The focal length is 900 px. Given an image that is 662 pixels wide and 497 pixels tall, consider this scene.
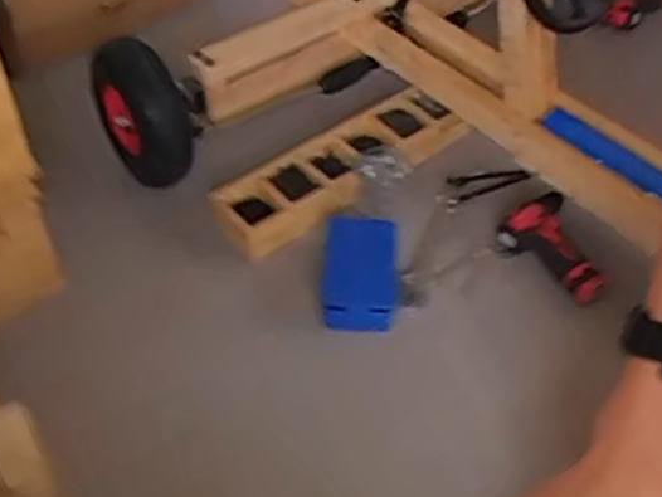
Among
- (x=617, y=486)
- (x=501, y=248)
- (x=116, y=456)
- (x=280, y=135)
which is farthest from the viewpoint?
(x=280, y=135)

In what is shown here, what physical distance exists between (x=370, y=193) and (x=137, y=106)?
0.41 m

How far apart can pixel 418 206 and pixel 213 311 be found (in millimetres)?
384

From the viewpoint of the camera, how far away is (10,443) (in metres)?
0.76

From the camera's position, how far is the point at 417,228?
150.0 cm

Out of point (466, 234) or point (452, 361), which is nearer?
point (452, 361)

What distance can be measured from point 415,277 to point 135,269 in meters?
0.45

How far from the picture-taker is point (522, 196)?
5.199 ft

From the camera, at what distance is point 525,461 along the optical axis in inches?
49.48

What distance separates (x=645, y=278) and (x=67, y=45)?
3.800 ft

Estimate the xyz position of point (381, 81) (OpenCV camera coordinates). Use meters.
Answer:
(0.099, -0.324, 1.730)

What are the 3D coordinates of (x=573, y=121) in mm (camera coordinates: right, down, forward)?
(404, -212, 1466)

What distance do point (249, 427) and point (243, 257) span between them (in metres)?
0.29

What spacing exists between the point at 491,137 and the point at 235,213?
1.517 feet

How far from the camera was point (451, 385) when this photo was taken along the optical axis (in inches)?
53.08

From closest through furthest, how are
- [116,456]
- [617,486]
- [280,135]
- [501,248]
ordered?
1. [617,486]
2. [116,456]
3. [501,248]
4. [280,135]

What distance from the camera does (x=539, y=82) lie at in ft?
4.79

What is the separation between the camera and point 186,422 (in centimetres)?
134.4

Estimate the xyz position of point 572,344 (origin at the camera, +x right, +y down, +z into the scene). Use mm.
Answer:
(364, 145, 1333)

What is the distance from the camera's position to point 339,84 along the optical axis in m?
1.69

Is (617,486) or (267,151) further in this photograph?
(267,151)

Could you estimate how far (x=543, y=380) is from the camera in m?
1.31

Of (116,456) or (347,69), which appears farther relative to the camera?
(347,69)
